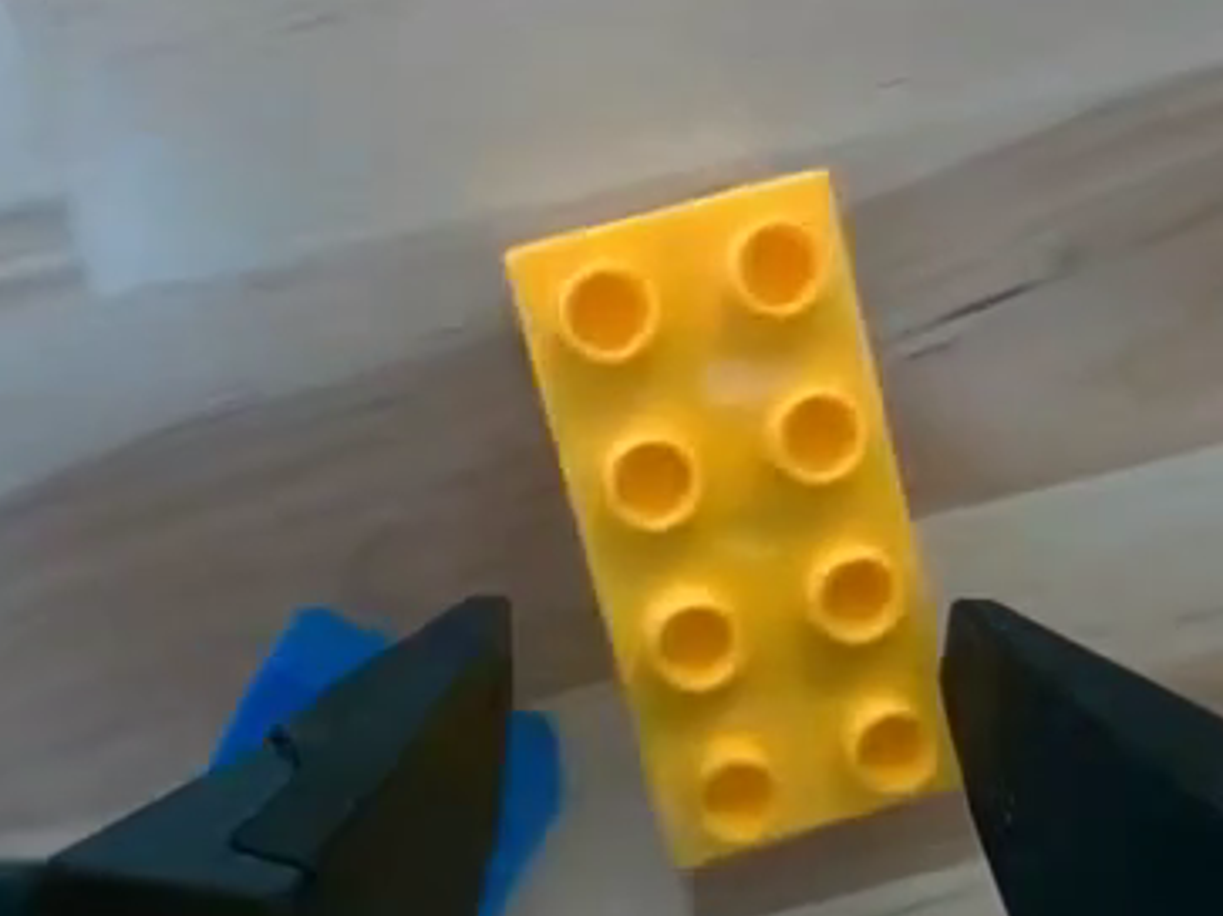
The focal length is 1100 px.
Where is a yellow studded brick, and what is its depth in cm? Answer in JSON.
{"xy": [732, 513], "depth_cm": 10.3}
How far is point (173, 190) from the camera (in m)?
0.11
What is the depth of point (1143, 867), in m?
0.07
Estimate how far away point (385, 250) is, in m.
0.12
